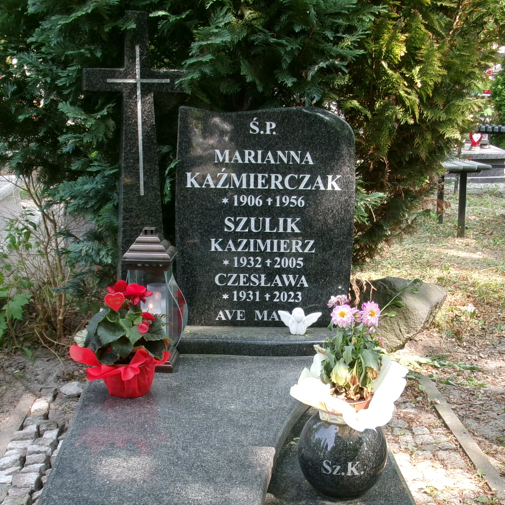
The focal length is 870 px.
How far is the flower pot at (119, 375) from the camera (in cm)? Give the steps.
Edges: (69, 351), (169, 354)
Real span ≈ 29.3 cm
Span in pixels = √((169 - 69)² + (354 - 351)²) = 100 px
Depth = focal length × real span / span in pixels = 870 × 29.3 / 100 = 254.9 cm
